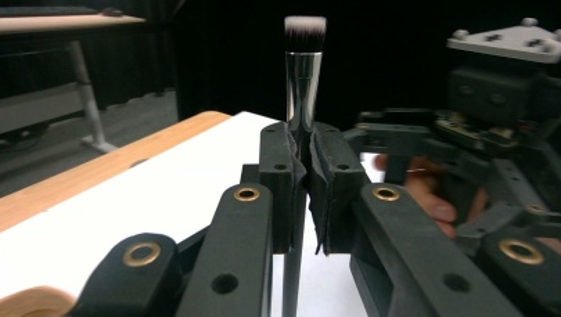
<question>From the camera, how far is the upright makeup brush located at (304, 78)? Roughly is fine.</question>
<answer>I'd estimate 4 inches.</answer>
<question>Compute the depth of the spot at (74, 119) in camera coordinates. Roughly is fine.</question>
<answer>The spot at (74, 119) sits about 81 inches away.</answer>
<question>Which is at a greater distance from the camera, the spot at (147, 266) or the spot at (81, 270)?</question>
<answer>The spot at (81, 270) lies farther out.</answer>
